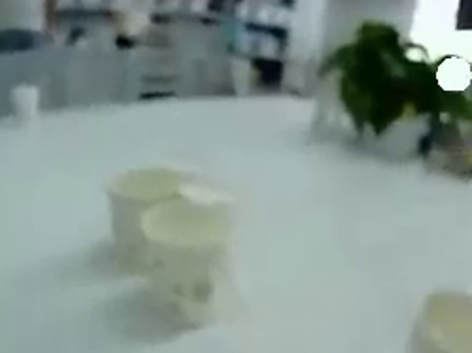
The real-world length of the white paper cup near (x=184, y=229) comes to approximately 9.5 cm.
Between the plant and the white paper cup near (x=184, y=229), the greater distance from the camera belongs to the plant.
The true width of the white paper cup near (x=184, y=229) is 5.9 cm.
